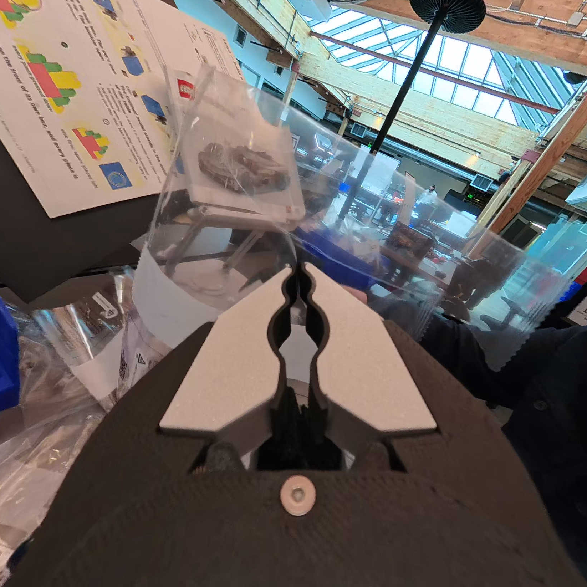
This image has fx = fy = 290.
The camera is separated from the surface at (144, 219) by 36.7 cm.
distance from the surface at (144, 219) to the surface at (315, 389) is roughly 37.1 cm
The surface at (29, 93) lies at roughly 31.2 cm from the camera.
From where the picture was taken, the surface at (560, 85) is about 433.2 cm away.
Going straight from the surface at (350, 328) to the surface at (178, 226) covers 10.7 cm.
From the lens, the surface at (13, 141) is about 30.0 cm away.
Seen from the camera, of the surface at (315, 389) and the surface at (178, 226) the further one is the surface at (178, 226).
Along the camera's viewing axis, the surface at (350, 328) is 9.1 cm out.
